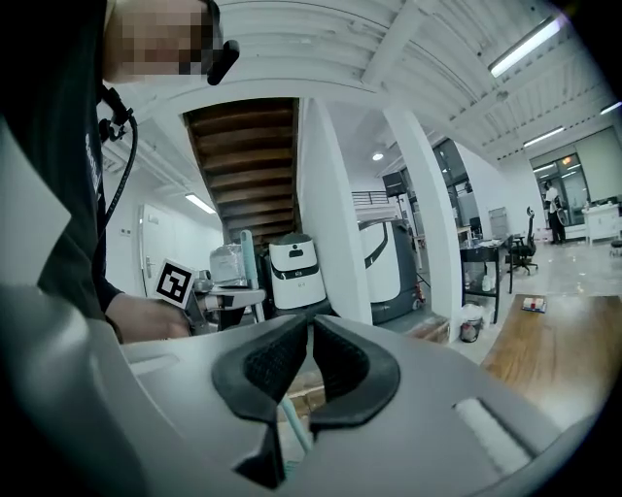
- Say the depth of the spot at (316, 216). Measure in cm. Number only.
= 174.3
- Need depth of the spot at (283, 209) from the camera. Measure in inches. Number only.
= 93.1
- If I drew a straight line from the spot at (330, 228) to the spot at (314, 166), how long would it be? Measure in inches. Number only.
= 29.1
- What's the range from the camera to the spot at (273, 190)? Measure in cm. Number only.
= 205.9
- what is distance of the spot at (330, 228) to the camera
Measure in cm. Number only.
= 135.1
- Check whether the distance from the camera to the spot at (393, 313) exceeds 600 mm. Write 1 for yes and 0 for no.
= 1
